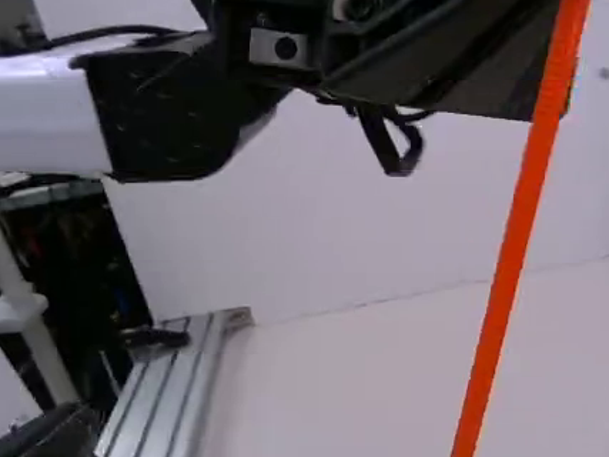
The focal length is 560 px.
* **closer: pixel (451, 422) or pixel (308, 7):** Pixel (308, 7)
* **depth of pixel (565, 423):** 602 millimeters
* **closer: pixel (153, 303) or pixel (411, 387):** Pixel (411, 387)
* **pixel (144, 97) range from camera:** 238 millimeters
